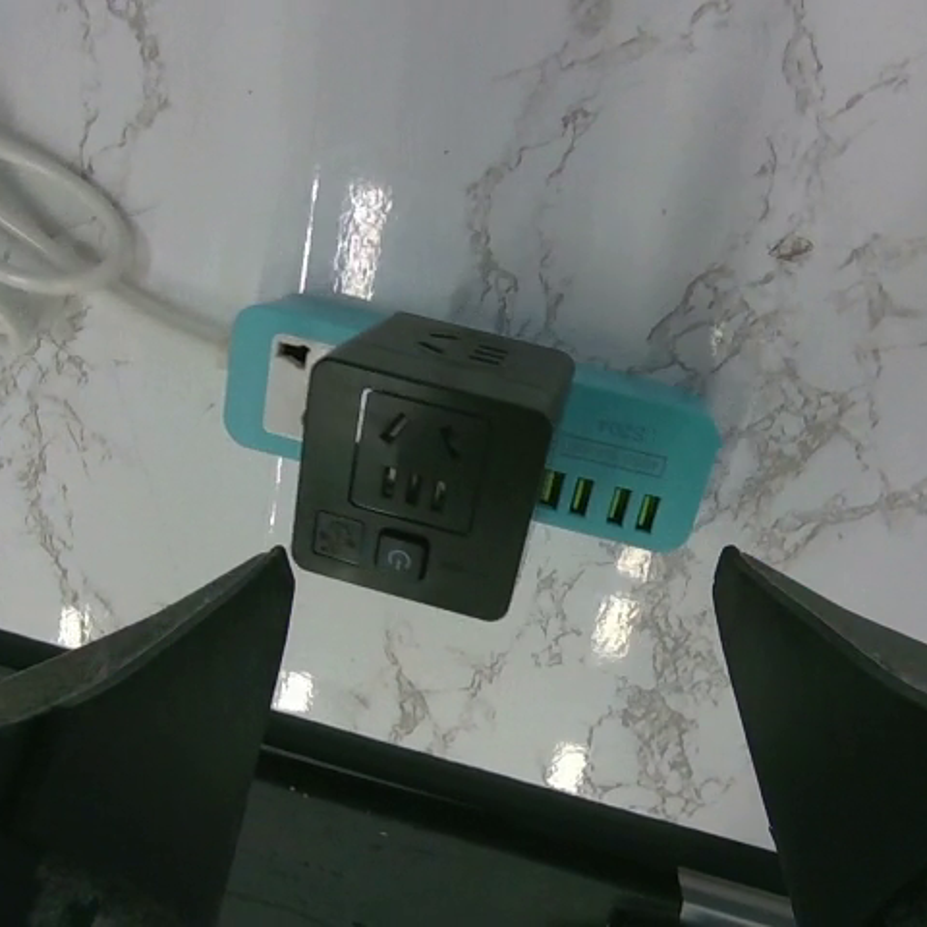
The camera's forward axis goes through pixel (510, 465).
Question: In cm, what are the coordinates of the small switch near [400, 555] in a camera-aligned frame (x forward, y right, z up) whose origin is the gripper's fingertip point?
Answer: (4.0, -2.5, -0.2)

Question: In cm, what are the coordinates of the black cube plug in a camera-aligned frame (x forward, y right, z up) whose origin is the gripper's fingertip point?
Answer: (2.4, -1.6, 3.1)

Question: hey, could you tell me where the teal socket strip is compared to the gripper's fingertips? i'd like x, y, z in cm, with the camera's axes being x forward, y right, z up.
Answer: (8.5, 4.1, 2.7)

